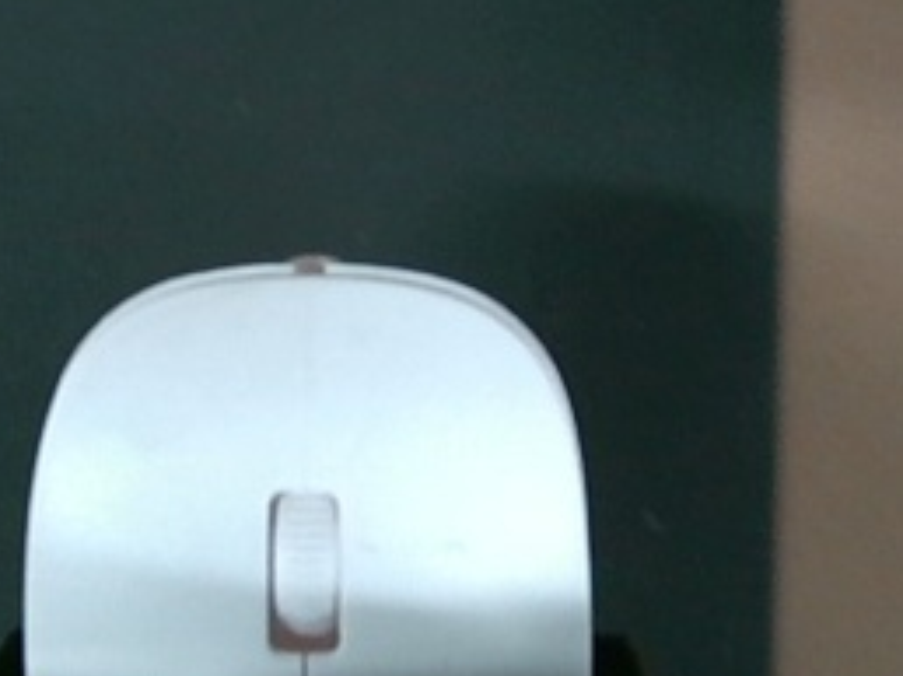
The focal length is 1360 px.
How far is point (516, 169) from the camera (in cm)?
20.8
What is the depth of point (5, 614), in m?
0.248
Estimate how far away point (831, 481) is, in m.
0.214
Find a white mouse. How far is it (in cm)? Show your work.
Position in the image: (309, 628)
Opposite edges: (26, 658), (586, 658)
Size in the image = 586 - 26 = 560 px
Real size ~ 5.6 cm
Distance = focal length * real size / size in the image = 1360 * 5.6 / 560 = 13.6 cm
